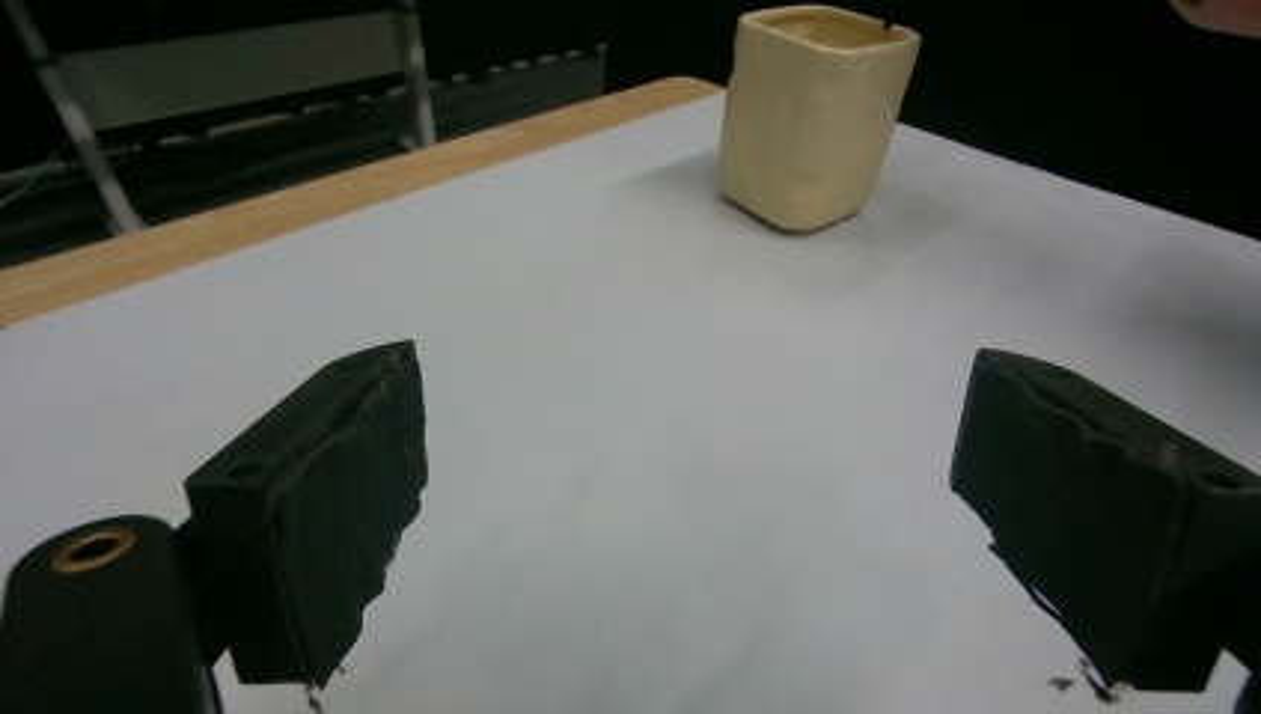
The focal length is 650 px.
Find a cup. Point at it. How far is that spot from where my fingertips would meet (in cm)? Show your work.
Where the fingertips would meet: at (685, 400), depth: about 11.4 cm
Cup: at (825, 60), depth: about 33.3 cm
Forward = object depth - fingertip depth = 33.3 - 11.4 = 21.9 cm
Right of the fingertips: about 9.1 cm
Down from the fingertips: about -16.1 cm
Straight-line distance = sqrt(forward^2 + right^2 + down^2) = sqrt(21.9^2 + 9.1^2 + (-16.1)^2) = 28.7 cm
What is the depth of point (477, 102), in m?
2.229
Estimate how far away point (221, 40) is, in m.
1.418
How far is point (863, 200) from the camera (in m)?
0.416
